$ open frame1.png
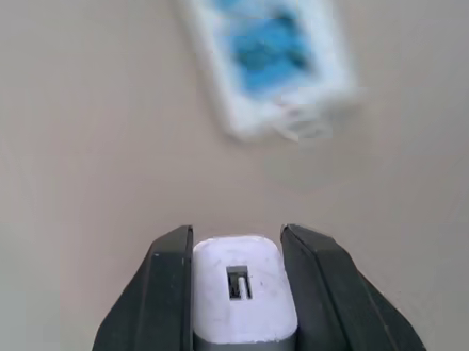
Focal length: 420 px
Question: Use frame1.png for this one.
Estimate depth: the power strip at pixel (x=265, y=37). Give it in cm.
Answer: 19.7

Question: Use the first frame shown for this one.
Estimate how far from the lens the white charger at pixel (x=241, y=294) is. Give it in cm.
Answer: 8.5

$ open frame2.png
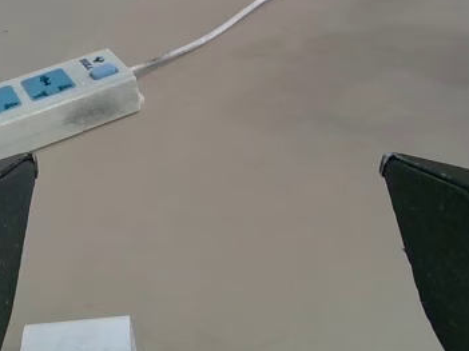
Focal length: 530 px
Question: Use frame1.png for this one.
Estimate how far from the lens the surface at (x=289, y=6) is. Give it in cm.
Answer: 19.3

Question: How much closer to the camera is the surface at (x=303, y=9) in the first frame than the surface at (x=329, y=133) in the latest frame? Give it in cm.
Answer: 19.4

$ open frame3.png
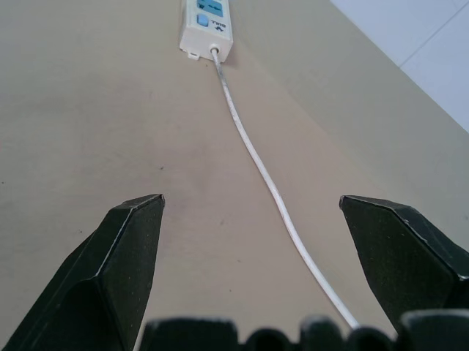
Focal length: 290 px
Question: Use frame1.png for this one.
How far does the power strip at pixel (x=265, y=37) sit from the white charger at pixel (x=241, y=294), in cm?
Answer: 14.2

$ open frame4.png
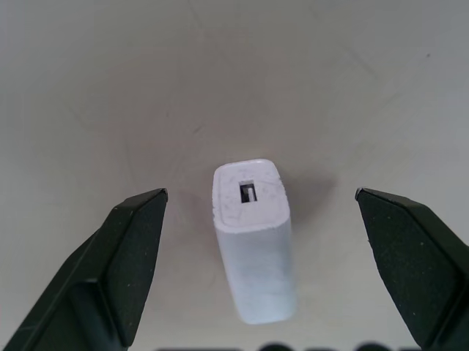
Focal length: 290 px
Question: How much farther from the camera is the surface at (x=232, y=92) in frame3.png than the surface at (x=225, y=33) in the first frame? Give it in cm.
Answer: 14.4

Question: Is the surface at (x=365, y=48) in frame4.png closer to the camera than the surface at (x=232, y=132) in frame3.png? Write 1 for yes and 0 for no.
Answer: 1

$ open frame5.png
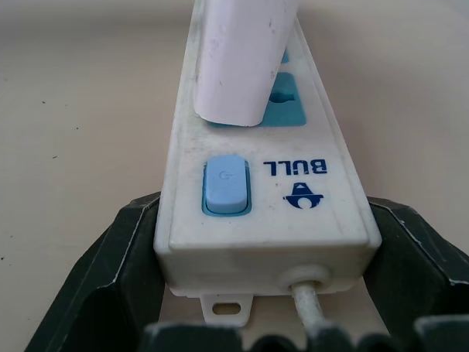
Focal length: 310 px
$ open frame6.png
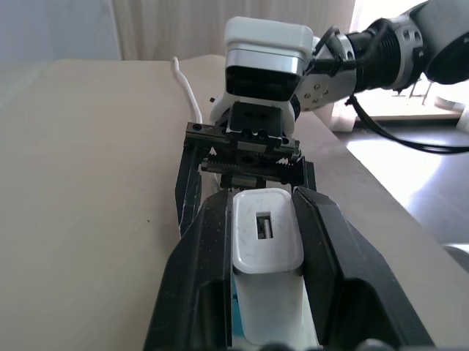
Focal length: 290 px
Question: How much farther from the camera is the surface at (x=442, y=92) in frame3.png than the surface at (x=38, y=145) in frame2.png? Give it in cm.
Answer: 23.5

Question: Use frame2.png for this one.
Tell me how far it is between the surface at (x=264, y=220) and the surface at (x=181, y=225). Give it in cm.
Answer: 5.0

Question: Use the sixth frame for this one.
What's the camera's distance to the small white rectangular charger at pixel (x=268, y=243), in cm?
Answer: 8.2

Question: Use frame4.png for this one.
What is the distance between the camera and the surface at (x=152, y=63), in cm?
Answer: 8.8

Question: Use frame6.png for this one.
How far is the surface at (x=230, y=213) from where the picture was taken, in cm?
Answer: 8.0

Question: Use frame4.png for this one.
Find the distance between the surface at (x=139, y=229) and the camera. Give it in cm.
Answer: 7.7

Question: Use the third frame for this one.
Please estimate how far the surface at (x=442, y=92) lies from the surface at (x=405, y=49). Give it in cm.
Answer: 12.0

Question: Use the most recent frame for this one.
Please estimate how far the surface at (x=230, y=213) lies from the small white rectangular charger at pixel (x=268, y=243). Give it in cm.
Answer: 1.4

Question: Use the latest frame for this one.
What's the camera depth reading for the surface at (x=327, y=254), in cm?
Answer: 6.4

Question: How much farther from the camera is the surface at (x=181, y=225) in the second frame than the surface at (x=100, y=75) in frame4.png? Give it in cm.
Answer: 22.9

